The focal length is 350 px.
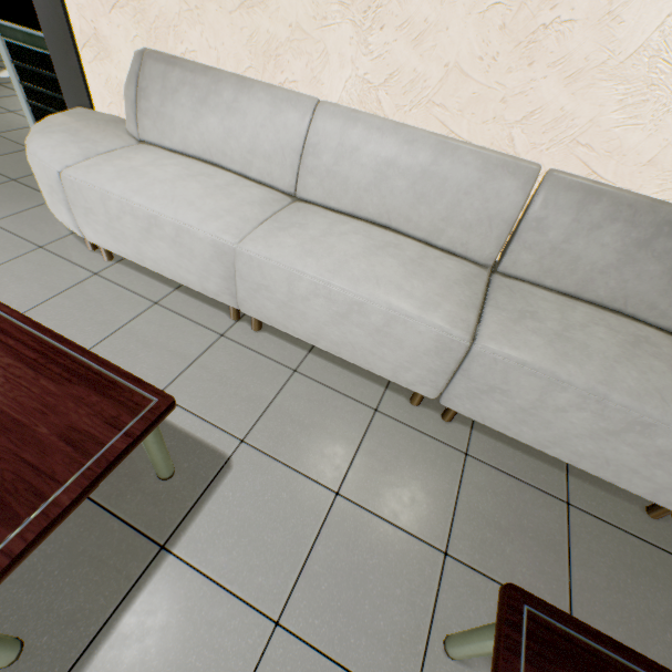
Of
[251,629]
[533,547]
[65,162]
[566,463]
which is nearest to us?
[251,629]

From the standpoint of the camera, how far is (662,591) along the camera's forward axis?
4.94ft

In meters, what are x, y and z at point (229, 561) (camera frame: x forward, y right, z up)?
(1.33, -0.40, -0.85)

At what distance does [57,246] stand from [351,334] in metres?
2.22

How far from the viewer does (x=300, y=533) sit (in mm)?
1435

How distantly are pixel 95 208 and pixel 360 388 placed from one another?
1.84m

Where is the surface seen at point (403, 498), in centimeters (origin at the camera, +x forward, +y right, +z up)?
(160, 30, -73)

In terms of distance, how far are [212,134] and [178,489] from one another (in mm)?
1978

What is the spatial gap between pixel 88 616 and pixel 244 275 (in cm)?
145

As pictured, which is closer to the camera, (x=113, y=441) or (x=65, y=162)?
(x=113, y=441)

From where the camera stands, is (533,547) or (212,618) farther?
(533,547)

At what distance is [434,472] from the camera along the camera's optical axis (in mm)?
1715

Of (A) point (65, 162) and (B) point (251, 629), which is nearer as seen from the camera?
(B) point (251, 629)

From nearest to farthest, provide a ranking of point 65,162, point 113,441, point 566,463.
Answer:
point 113,441, point 566,463, point 65,162

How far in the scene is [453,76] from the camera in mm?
1721

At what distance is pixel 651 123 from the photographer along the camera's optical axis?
1.54m

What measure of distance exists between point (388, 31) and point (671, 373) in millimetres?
2009

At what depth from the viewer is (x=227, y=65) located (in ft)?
7.00

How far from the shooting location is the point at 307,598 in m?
1.29

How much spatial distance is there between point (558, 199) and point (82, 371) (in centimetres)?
210

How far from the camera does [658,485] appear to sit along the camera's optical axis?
1531mm

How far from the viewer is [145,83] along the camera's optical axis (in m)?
2.17

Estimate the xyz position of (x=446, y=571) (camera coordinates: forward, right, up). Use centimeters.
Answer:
(142, 44, -94)
